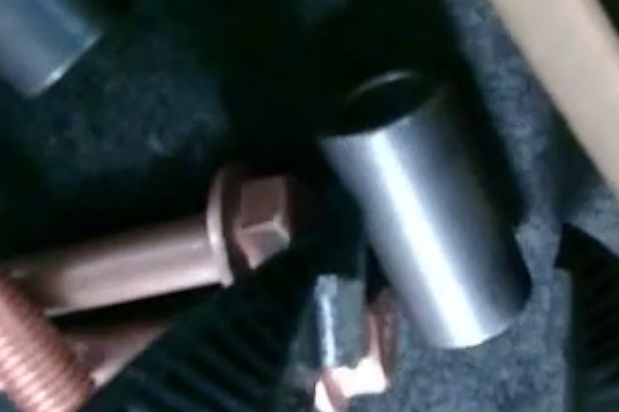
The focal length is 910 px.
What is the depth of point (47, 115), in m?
0.132
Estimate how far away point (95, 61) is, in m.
0.128
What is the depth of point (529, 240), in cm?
14.1
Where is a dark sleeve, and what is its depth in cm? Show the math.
Location: (415, 185)
Edge pixels: (364, 80), (502, 330)
Size in pixels = √((502 − 364)² + (330 − 80)²) = 286 px
Real size ≈ 4.0 cm
Depth = focal length × real size / size in pixels = 910 × 4.0 / 286 = 12.7 cm
